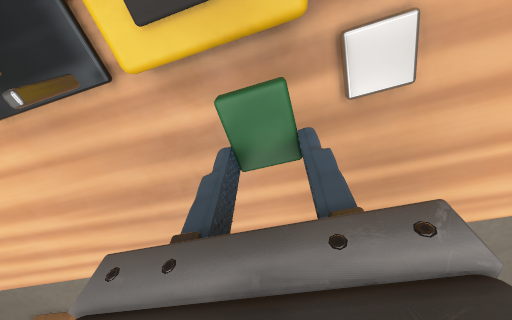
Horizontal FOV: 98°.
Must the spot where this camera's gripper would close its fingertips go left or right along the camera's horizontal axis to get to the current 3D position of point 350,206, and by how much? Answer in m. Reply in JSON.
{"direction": "right", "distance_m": 0.027}

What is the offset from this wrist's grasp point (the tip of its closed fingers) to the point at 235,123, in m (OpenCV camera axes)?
(-0.021, -0.016, -0.015)

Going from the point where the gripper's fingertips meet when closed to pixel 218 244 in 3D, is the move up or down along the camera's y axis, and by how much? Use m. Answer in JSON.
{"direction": "down", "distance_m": 0.033}

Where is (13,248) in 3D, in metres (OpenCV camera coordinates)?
(-0.377, 0.137, 0.347)

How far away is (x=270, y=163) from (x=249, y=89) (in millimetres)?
51

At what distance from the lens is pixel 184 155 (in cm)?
24.1

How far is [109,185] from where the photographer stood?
0.881 feet

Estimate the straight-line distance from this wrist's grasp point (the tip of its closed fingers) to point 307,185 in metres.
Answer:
0.117

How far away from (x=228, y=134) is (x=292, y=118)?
42mm

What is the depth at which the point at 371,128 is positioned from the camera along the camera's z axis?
21.4 cm

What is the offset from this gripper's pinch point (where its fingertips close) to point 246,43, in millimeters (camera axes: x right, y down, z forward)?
(-16, -87, 26)

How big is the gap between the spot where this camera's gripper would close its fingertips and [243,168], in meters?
0.021

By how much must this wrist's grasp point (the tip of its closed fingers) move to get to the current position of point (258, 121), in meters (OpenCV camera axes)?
(-0.006, -0.017, -0.017)

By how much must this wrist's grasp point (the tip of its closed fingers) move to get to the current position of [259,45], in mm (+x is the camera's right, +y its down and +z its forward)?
(-5, -86, 27)

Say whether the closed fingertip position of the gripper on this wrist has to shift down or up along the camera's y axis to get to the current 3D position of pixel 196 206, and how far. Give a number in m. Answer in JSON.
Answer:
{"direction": "down", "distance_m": 0.030}

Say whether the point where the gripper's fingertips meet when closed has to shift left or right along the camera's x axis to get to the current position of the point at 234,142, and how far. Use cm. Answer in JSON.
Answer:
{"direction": "left", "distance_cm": 2.2}

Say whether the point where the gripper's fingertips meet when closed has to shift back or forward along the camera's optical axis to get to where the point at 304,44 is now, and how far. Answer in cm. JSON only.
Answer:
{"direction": "forward", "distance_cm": 2.5}

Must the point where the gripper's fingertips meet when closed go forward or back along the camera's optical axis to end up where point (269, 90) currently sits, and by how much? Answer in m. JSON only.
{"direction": "back", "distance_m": 0.027}

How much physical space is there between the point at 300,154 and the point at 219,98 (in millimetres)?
63

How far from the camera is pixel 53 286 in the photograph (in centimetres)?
200.0
